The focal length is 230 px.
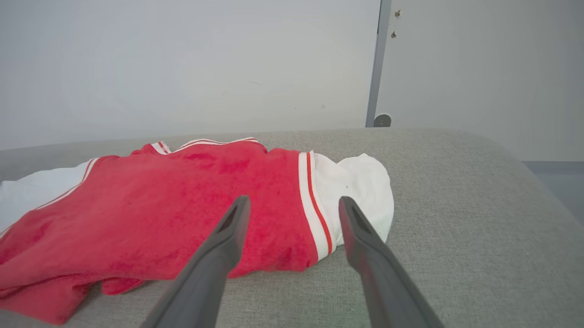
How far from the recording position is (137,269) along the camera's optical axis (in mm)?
157

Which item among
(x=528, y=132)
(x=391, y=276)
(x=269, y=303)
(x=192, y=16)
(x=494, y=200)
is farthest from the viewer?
(x=528, y=132)

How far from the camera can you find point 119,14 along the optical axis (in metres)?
0.41

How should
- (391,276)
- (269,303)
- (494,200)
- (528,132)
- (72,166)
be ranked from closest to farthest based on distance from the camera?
1. (391,276)
2. (269,303)
3. (494,200)
4. (72,166)
5. (528,132)

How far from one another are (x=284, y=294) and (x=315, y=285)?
0.079 feet

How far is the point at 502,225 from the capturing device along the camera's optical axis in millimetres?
193

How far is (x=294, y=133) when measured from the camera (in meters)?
0.34

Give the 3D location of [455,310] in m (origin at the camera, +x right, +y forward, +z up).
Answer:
(0.112, 0.148, -0.100)

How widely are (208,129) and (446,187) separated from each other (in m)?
0.51

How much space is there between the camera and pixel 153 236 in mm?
174

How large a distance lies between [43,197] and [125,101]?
0.34 m

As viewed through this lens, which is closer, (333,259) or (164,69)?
(333,259)

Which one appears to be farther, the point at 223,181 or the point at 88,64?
the point at 88,64

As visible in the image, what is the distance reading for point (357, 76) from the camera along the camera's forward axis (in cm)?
46.8

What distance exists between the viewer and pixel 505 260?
16.9cm

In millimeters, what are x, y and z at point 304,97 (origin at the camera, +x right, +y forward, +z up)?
(31, 500, 148)

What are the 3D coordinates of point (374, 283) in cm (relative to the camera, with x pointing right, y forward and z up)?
(2.5, 6.7, -3.6)

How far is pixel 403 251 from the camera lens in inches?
7.26

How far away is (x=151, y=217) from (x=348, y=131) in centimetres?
26.3

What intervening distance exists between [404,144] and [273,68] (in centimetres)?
30.3

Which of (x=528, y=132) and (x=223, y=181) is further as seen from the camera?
(x=528, y=132)

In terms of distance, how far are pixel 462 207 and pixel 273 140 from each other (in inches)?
9.33

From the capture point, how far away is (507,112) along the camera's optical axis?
1.688 feet
